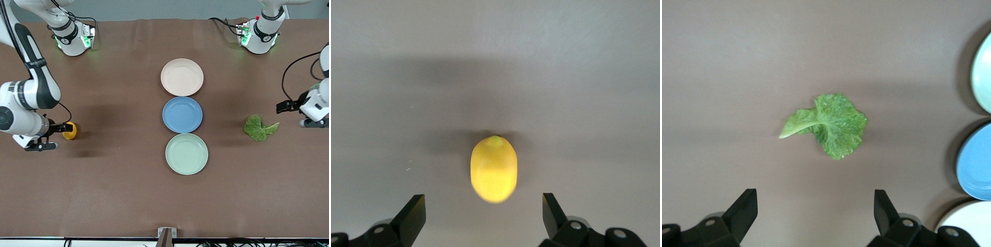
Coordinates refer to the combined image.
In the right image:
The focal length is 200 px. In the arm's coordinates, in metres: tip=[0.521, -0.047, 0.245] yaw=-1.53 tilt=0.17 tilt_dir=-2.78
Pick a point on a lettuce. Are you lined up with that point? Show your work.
Lettuce: at (834, 124)
Where the gripper would land: (816, 127)
Error right in the image ≈ 0.035 m
Error up in the image ≈ 0.007 m
Image right, in the arm's axes = (cos(yaw), sin(yaw)) = (cos(-1.53), sin(-1.53)) = (0.041, -0.999)
Image up, in the arm's axes = (-sin(yaw), cos(yaw)) = (0.999, 0.041)
Move = error right × image right + error up × image up = 0.035 × (0.041, -0.999) + 0.007 × (0.999, 0.041) = (0.008, -0.035) m
Target = tip + move = (0.521, -0.047) + (0.008, -0.035) = (0.529, -0.082) m
Length of the move = √(0.008² + (-0.035)²) = 0.036 m
Lined up (within 0.02 m)? 0.036 ≥ 0.02, so no
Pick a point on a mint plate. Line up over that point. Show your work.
Mint plate: at (983, 72)
Where the gripper would land: (816, 127)
Error right in the image ≈ 0.328 m
Error up in the image ≈ 0.101 m
Image right, in the arm's axes = (cos(yaw), sin(yaw)) = (cos(-1.53), sin(-1.53)) = (0.041, -0.999)
Image up, in the arm's axes = (-sin(yaw), cos(yaw)) = (0.999, 0.041)
Move = error right × image right + error up × image up = 0.328 × (0.041, -0.999) + 0.101 × (0.999, 0.041) = (0.114, -0.324) m
Target = tip + move = (0.521, -0.047) + (0.114, -0.324) = (0.635, -0.371) m
Length of the move = √(0.114² + (-0.324)²) = 0.343 m
Lined up before the move (within 0.02 m)? 0.343 ≥ 0.02, so no
